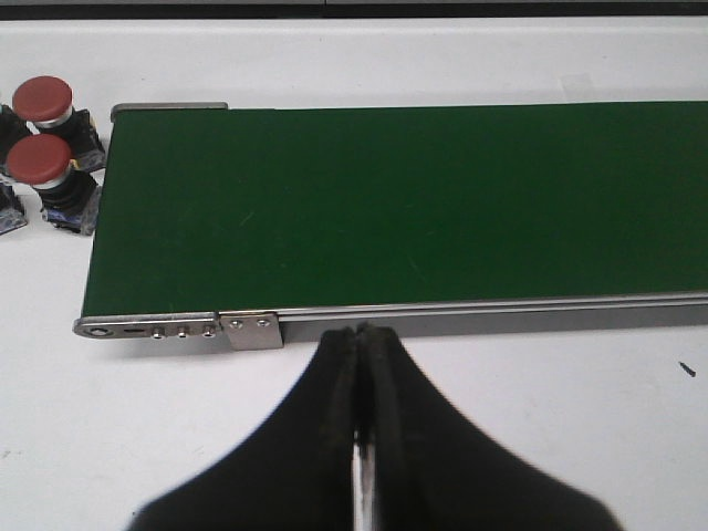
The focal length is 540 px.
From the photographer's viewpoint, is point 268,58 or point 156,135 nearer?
point 156,135

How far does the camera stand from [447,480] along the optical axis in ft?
0.21

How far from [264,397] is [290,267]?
0.313ft

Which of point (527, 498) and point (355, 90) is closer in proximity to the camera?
point (527, 498)

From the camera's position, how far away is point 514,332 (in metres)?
0.39

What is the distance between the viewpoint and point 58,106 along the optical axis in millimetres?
364

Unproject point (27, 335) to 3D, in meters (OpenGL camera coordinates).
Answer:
(-0.221, -0.064, -0.368)

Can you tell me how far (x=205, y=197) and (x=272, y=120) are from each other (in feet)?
0.24

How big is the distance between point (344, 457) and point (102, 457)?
317 mm

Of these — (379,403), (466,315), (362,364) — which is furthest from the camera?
(466,315)

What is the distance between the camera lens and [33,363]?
360 millimetres

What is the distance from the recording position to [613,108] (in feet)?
1.30

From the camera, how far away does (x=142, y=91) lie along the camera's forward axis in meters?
0.47

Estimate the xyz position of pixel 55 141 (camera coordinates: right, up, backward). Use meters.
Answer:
(-0.192, 0.064, -0.351)

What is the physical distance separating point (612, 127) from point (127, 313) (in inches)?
13.56

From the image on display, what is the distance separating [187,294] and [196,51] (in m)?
0.27

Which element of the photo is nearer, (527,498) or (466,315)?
(527,498)

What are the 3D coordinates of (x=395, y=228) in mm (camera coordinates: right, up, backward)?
(26, 8, -344)

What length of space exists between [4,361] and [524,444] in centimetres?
34.5

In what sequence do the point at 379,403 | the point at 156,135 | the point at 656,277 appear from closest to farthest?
the point at 379,403 → the point at 656,277 → the point at 156,135

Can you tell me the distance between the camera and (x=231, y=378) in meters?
0.36

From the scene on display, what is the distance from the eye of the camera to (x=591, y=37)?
0.53m

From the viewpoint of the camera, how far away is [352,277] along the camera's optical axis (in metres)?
0.33
